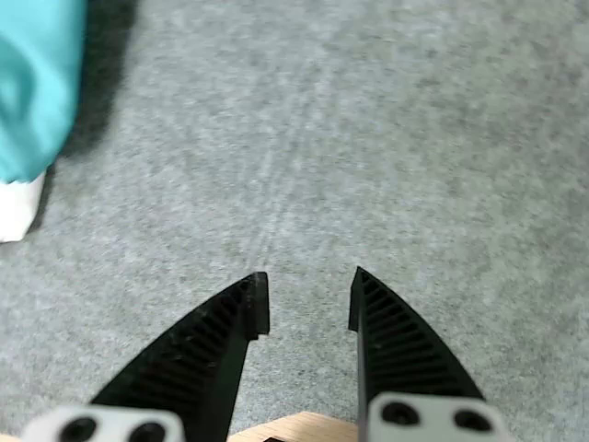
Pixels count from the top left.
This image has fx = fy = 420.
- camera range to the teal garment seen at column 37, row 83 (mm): 184
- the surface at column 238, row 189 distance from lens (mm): 232
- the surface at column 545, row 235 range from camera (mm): 240
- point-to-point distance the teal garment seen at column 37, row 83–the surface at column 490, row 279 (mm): 258
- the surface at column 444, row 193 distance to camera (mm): 232
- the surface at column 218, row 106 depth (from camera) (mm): 218
